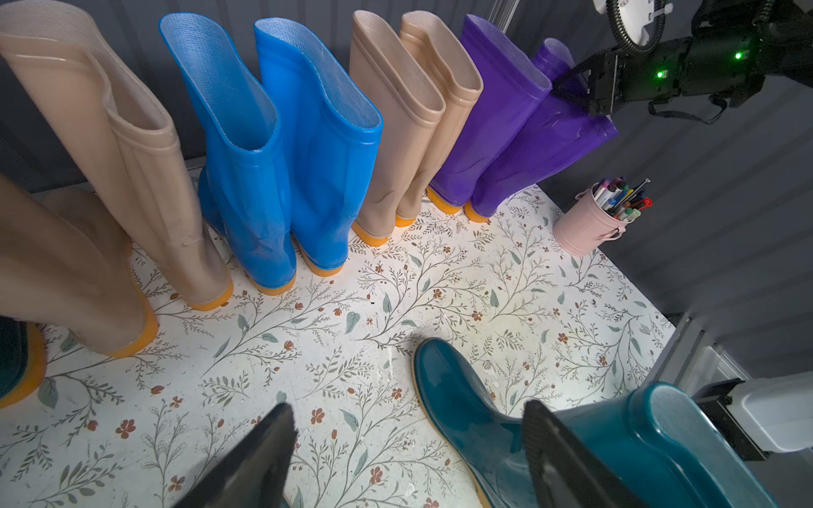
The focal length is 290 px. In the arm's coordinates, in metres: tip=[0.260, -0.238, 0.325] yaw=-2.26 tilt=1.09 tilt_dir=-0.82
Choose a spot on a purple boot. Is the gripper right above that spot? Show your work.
Purple boot: pixel (515, 85)
Where the gripper would land: (344, 449)
Error right in the picture ≈ 0.158 m
Error up in the picture ≈ 0.365 m
Picture right, in the arm's axes = (cos(yaw), sin(yaw)) = (cos(-2.26), sin(-2.26)) = (-0.636, -0.772)
Picture up, in the arm's axes = (-sin(yaw), cos(yaw)) = (0.772, -0.636)
Move = error right * picture right + error up * picture up = 0.158 * (-0.636, -0.772) + 0.365 * (0.772, -0.636) = (0.181, -0.354) m
Target = tip + move = (0.260, -0.238) + (0.181, -0.354) = (0.441, -0.592) m
Length of the move = sqrt(0.181^2 + (-0.354)^2) = 0.398 m
Lined up (within 0.02 m)? 0.398 >= 0.02, so no
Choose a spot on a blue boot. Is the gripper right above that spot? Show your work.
Blue boot: pixel (244, 193)
Where the gripper would land: (344, 449)
Error right in the picture ≈ -0.113 m
Error up in the picture ≈ 0.157 m
Picture right, in the arm's axes = (cos(yaw), sin(yaw)) = (cos(-2.26), sin(-2.26)) = (-0.636, -0.772)
Picture up, in the arm's axes = (-sin(yaw), cos(yaw)) = (0.772, -0.636)
Move = error right * picture right + error up * picture up = -0.113 * (-0.636, -0.772) + 0.157 * (0.772, -0.636) = (0.193, -0.013) m
Target = tip + move = (0.260, -0.238) + (0.193, -0.013) = (0.453, -0.251) m
Length of the move = sqrt(0.193^2 + (-0.013)^2) = 0.193 m
Lined up (within 0.02 m)? 0.193 >= 0.02, so no
